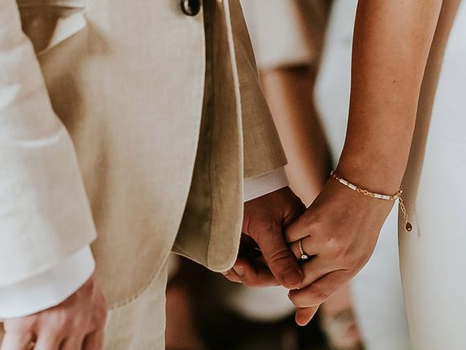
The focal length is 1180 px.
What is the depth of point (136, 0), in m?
0.77
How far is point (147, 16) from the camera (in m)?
0.77
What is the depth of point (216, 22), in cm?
81.3
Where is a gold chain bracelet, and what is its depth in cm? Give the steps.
Position in the image: (377, 196)
Endpoints: (331, 173), (411, 223)
Size in pixels = √((411 - 331)² + (223 - 173)²) = 94 px
Actual size ≈ 7.8 cm
Depth = focal length · actual size / size in pixels = 1180 · 7.8 / 94 = 97.9 cm
